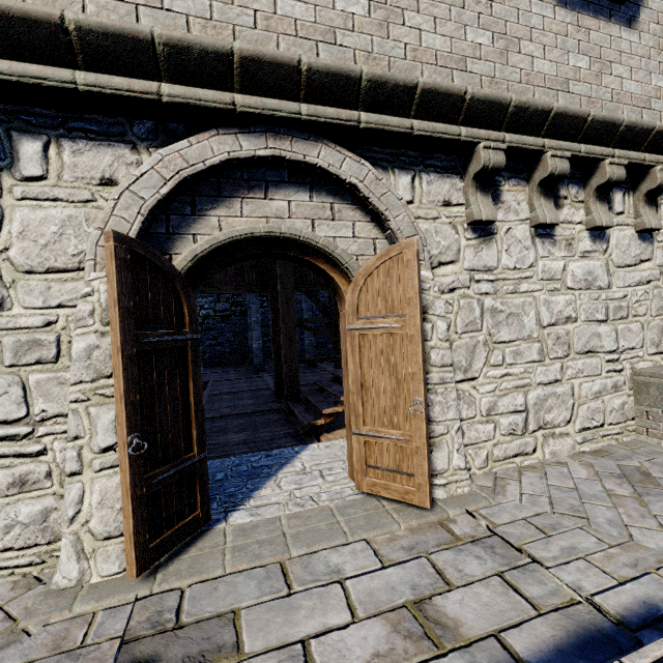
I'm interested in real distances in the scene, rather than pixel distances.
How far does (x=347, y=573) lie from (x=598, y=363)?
4.47 metres

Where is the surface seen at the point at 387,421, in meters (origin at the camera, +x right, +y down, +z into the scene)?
(0.59, 0.94, 3.47)

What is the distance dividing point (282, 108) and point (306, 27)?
78 centimetres

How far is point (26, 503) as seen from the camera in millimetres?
2771

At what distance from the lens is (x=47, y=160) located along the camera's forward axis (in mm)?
2812

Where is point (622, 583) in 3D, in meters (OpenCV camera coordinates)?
(2.06, 1.79, 2.35)

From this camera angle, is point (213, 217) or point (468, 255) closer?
point (213, 217)

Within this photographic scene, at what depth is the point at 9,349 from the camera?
8.98 ft

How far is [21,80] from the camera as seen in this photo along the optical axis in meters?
2.53

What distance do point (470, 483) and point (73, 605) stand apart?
3684 mm

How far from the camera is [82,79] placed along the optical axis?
262 centimetres

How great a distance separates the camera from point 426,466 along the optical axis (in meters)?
3.23

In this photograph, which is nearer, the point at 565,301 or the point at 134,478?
the point at 134,478

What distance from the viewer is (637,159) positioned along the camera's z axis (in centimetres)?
451

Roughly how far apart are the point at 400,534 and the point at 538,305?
3.33 meters

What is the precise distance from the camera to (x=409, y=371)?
328 centimetres

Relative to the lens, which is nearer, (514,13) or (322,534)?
(322,534)

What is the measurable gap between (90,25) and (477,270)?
14.0 feet

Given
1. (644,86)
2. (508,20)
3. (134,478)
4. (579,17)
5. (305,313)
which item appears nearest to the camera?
(134,478)

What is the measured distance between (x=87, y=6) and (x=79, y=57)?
37 cm

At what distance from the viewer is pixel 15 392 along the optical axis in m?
2.75

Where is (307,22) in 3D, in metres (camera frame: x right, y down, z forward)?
(-0.23, -2.88, 3.09)

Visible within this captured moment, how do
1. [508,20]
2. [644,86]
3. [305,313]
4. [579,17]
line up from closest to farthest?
[508,20], [579,17], [644,86], [305,313]
